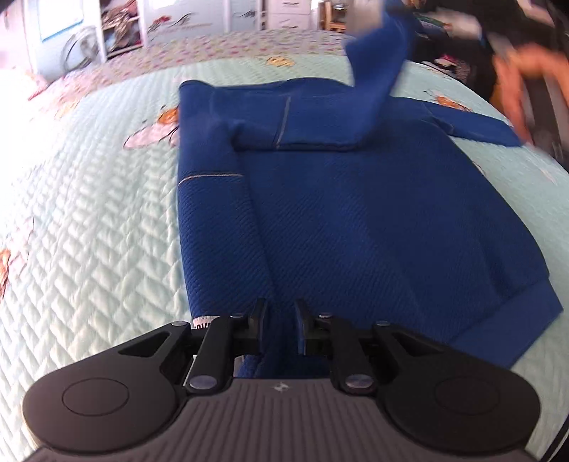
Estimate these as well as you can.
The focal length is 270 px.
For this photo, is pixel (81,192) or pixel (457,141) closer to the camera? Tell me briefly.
Depth-wise, of pixel (81,192) and pixel (457,141), the nearer is pixel (81,192).
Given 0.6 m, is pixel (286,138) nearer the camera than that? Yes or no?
yes
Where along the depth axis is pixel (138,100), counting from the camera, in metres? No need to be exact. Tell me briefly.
Relative to the camera, pixel (138,100) sits at a depth of 0.41 m.
